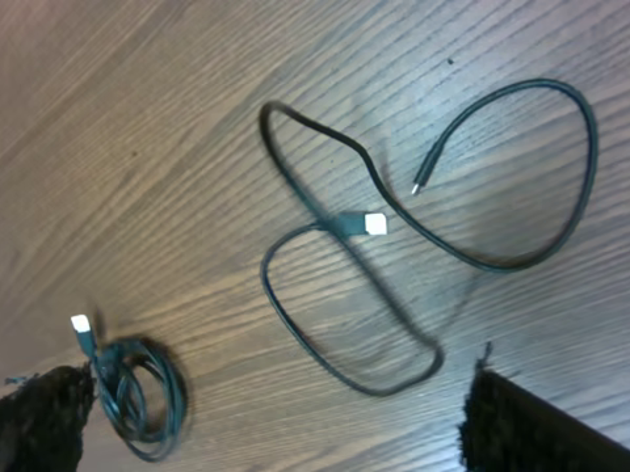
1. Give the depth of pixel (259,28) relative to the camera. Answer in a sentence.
Looking through the camera, pixel (259,28) is about 30.9 cm away.
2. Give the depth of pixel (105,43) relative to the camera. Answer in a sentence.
Looking through the camera, pixel (105,43) is about 35.4 cm away.
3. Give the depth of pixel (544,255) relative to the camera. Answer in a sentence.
Looking through the camera, pixel (544,255) is about 27.3 cm away.
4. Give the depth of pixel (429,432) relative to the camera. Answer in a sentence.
Looking through the camera, pixel (429,432) is about 31.4 cm away.
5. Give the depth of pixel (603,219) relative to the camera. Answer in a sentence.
Looking through the camera, pixel (603,219) is about 26.1 cm away.
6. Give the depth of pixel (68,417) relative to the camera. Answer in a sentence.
Looking through the camera, pixel (68,417) is about 8.1 cm away.
